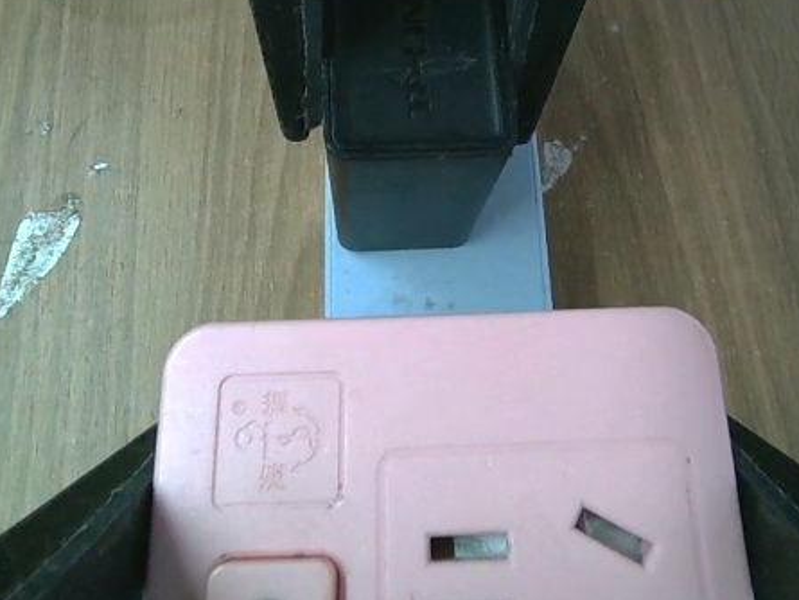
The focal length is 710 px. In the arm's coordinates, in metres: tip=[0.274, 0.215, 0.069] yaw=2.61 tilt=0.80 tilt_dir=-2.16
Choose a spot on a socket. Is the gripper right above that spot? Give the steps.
Socket: pixel (519, 475)
Where the gripper would land: (448, 449)
Gap right in the picture ≈ 0.005 m
Gap up in the picture ≈ -0.003 m
Picture right, in the arm's axes = (cos(yaw), sin(yaw)) = (cos(2.61), sin(2.61)) = (-0.862, 0.507)
Picture up, in the arm's axes = (-sin(yaw), cos(yaw)) = (-0.507, -0.862)
Move = gap right × picture right + gap up × picture up = 0.005 × (-0.862, 0.507) + (-0.003) × (-0.507, -0.862) = (-0.003, 0.005) m
Goal = tip + move = (0.274, 0.215) + (-0.003, 0.005) = (0.271, 0.220) m
Distance to move = √((-0.003)² + 0.005²) = 0.006 m
Lined up (within 0.02 m)? 0.006 < 0.02, so yes
